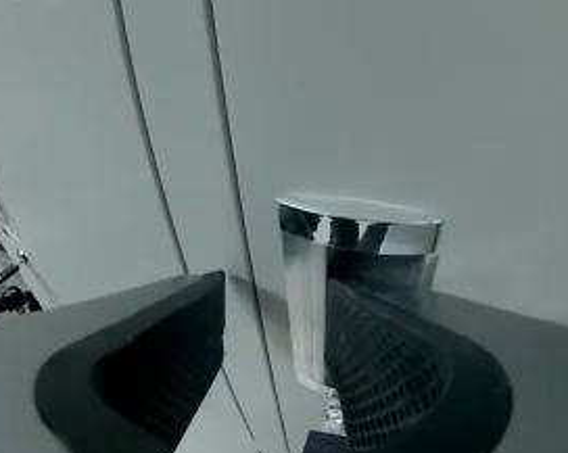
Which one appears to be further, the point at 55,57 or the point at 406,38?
the point at 55,57

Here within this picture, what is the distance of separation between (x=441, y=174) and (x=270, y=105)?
0.155 ft

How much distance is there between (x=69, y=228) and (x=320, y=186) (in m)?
0.149

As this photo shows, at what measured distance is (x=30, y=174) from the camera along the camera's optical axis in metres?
0.145

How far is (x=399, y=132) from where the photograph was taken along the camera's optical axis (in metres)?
0.061

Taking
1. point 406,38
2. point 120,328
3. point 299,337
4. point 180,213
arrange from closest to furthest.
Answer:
point 406,38 → point 120,328 → point 180,213 → point 299,337

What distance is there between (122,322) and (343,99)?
0.078 meters

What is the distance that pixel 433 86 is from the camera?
51 millimetres

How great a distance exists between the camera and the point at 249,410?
20.3 centimetres

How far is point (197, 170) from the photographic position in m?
0.089

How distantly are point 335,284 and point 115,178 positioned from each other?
88 millimetres

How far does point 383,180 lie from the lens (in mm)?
70

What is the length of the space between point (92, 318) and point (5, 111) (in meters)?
0.130

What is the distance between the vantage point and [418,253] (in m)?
0.094

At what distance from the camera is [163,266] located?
0.434 ft

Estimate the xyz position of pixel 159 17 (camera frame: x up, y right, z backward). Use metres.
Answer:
(0.050, -0.031, -0.062)

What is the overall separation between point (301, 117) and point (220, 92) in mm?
22

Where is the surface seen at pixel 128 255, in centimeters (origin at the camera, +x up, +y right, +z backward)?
(-1.6, -7.2, -14.1)

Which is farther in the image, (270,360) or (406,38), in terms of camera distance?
(270,360)

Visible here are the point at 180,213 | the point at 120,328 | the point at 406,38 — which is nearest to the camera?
the point at 406,38

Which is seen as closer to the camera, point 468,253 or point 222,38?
point 222,38

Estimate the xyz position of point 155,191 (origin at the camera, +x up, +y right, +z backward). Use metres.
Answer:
(0.011, -0.044, -0.103)

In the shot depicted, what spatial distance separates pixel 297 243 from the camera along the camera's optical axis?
0.109 m
